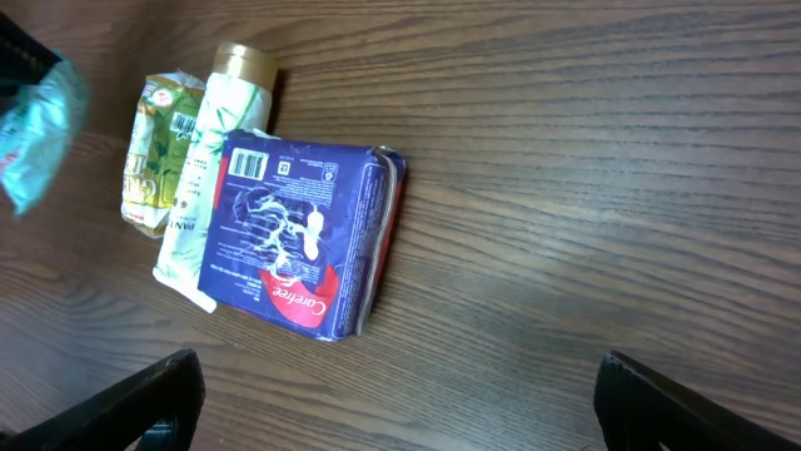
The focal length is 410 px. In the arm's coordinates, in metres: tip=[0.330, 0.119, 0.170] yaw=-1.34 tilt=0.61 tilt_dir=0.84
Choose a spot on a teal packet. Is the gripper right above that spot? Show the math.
Teal packet: pixel (43, 119)
Where the gripper would land: (502, 295)
Error right in the image ≈ -0.301 m
Error up in the image ≈ 0.120 m
Image right, in the arm's axes = (cos(yaw), sin(yaw)) = (cos(-1.34), sin(-1.34)) = (0.229, -0.973)
Image up, in the arm's axes = (-sin(yaw), cos(yaw)) = (0.973, 0.229)
Move = error right × image right + error up × image up = -0.301 × (0.229, -0.973) + 0.120 × (0.973, 0.229) = (0.048, 0.320) m
New position = tip + move = (0.330, 0.119) + (0.048, 0.320) = (0.378, 0.439) m
Distance to move = √(0.048² + 0.320²) = 0.324 m
Lined up (within 0.02 m)? 0.324 ≥ 0.02, so no
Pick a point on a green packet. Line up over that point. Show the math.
Green packet: pixel (168, 105)
Where the gripper would land: (502, 295)
Error right in the image ≈ -0.257 m
Error up in the image ≈ 0.145 m
Image right, in the arm's axes = (cos(yaw), sin(yaw)) = (cos(-1.34), sin(-1.34)) = (0.229, -0.973)
Image up, in the arm's axes = (-sin(yaw), cos(yaw)) = (0.973, 0.229)
Move = error right × image right + error up × image up = -0.257 × (0.229, -0.973) + 0.145 × (0.973, 0.229) = (0.082, 0.283) m
New position = tip + move = (0.330, 0.119) + (0.082, 0.283) = (0.412, 0.402) m
Distance to move = √(0.082² + 0.283²) = 0.295 m
Lined up before moving (within 0.02 m)? 0.295 ≥ 0.02, so no
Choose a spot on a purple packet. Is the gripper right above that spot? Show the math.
Purple packet: pixel (307, 194)
Where the gripper would land: (502, 295)
Error right in the image ≈ -0.111 m
Error up in the image ≈ 0.063 m
Image right, in the arm's axes = (cos(yaw), sin(yaw)) = (cos(-1.34), sin(-1.34)) = (0.229, -0.973)
Image up, in the arm's axes = (-sin(yaw), cos(yaw)) = (0.973, 0.229)
Move = error right × image right + error up × image up = -0.111 × (0.229, -0.973) + 0.063 × (0.973, 0.229) = (0.036, 0.122) m
New position = tip + move = (0.330, 0.119) + (0.036, 0.122) = (0.366, 0.241) m
Distance to move = √(0.036² + 0.122²) = 0.127 m
Lined up (within 0.02 m)? 0.127 ≥ 0.02, so no
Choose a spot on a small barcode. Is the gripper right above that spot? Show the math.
Small barcode: pixel (248, 162)
Where the gripper would land: (502, 295)
Error right in the image ≈ -0.158 m
Error up in the image ≈ 0.088 m
Image right, in the arm's axes = (cos(yaw), sin(yaw)) = (cos(-1.34), sin(-1.34)) = (0.229, -0.973)
Image up, in the arm's axes = (-sin(yaw), cos(yaw)) = (0.973, 0.229)
Move = error right × image right + error up × image up = -0.158 × (0.229, -0.973) + 0.088 × (0.973, 0.229) = (0.049, 0.174) m
New position = tip + move = (0.330, 0.119) + (0.049, 0.174) = (0.379, 0.293) m
Distance to move = √(0.049² + 0.174²) = 0.181 m
Lined up (within 0.02 m)? 0.181 ≥ 0.02, so no
